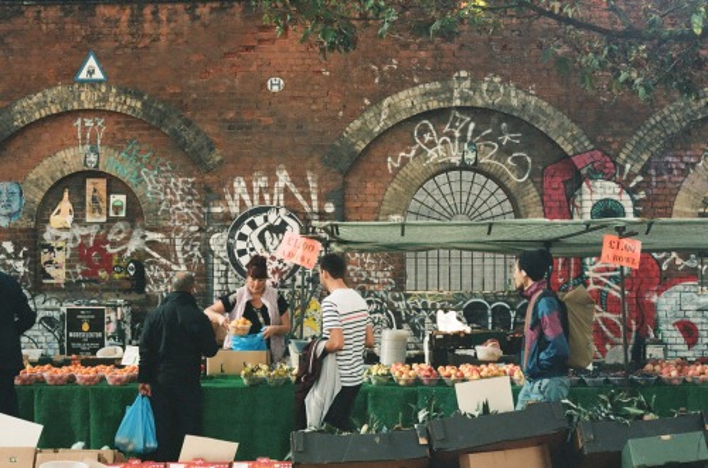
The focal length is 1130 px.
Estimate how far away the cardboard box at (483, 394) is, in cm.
625.0
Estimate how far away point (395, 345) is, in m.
10.516
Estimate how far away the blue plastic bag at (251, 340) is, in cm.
1010.2
